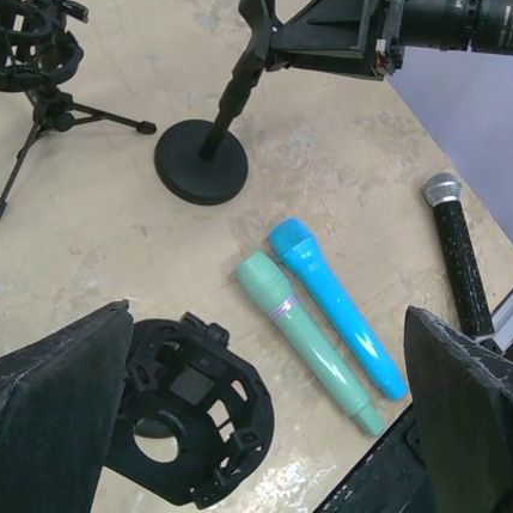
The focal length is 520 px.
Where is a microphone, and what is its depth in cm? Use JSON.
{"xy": [293, 243], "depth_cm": 57.1}
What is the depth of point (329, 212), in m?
0.67
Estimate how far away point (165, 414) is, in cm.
30.6
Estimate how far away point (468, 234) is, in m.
0.70
